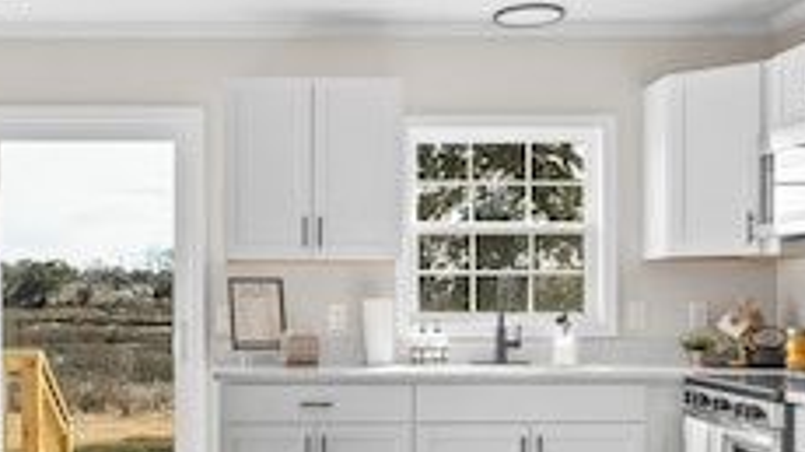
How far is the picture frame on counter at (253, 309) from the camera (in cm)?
529.7
